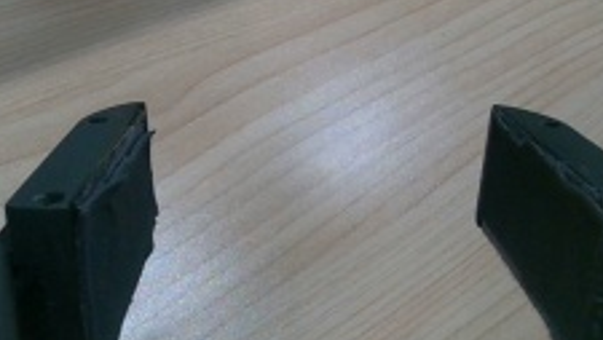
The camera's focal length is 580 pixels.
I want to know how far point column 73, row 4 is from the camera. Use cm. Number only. 19.6
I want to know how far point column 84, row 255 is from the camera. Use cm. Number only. 7.5
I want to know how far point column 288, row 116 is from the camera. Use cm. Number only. 19.8
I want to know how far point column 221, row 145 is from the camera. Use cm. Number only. 18.5
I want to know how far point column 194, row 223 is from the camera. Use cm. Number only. 16.9
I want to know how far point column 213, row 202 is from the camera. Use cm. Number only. 17.4
